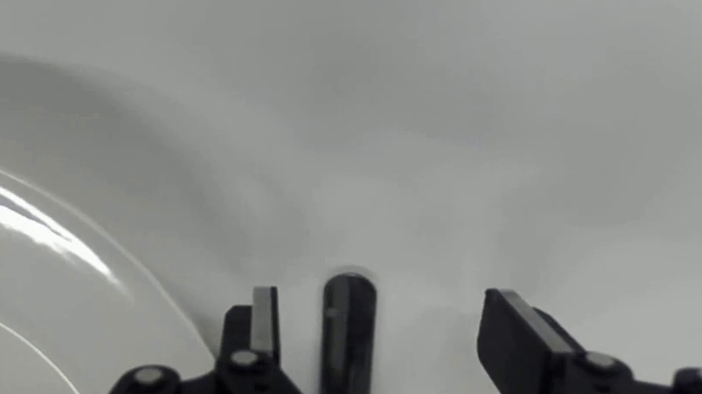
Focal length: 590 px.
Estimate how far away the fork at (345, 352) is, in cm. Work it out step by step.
Real span ≈ 1.6 cm
Endpoints: (320, 352), (372, 354)
Span in pixels = √((372 − 320)² + (354 − 352)²) = 52 px
Distance = focal length × real span / span in pixels = 590 × 1.6 / 52 = 18.2 cm
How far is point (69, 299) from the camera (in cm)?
18.4
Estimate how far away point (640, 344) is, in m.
0.169
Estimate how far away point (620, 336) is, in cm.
17.0
